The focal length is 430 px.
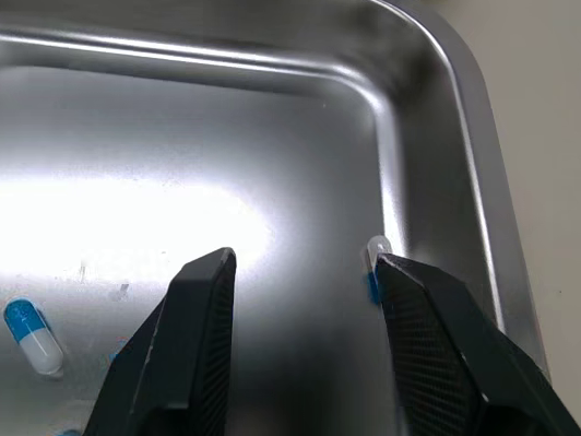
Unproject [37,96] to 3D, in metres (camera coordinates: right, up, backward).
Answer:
(-0.085, 0.041, -0.140)

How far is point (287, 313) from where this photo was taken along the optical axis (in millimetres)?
123

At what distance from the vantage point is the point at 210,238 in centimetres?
12.9

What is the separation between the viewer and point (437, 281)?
77 millimetres

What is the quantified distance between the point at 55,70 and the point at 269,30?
76 mm

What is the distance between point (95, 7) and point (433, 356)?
0.148 m

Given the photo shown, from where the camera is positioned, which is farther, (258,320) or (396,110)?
(396,110)

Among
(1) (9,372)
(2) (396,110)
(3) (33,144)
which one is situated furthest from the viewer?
(2) (396,110)

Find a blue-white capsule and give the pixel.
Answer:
[371,262]

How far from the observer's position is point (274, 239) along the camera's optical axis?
0.435ft

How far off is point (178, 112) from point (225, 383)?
0.102 m

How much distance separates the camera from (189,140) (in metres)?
0.143

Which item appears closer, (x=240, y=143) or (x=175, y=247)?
(x=175, y=247)

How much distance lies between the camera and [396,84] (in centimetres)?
15.8

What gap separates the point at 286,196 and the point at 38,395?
0.293 ft

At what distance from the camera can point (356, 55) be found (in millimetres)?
160

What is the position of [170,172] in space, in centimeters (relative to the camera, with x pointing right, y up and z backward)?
(-3.9, 1.5, -13.6)

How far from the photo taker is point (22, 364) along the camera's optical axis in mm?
104
